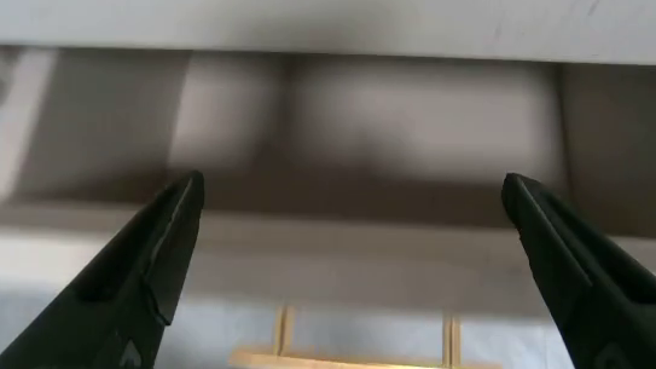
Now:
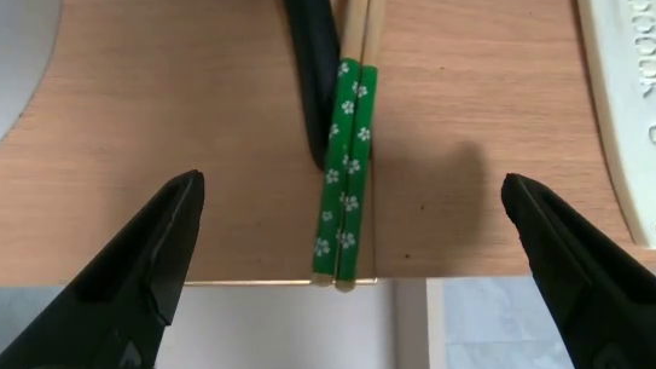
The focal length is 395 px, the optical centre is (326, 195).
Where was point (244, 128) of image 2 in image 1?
out of view
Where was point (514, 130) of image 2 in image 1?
out of view
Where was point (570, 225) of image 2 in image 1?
on the gripper
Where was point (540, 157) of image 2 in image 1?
out of view
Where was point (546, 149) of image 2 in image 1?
out of view
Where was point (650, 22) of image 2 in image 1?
out of view
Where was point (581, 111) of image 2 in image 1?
out of view
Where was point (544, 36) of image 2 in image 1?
out of view
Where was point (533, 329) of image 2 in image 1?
out of view
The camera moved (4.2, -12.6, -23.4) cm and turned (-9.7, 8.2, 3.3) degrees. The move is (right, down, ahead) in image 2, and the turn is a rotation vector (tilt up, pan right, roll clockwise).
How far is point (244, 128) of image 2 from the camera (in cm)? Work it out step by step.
Match in image 1: out of view, so can't triangulate
Depth by eye ≈ 15.2 cm
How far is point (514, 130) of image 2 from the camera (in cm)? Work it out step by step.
Match in image 1: out of view, so can't triangulate
Depth by eye ≈ 15.7 cm
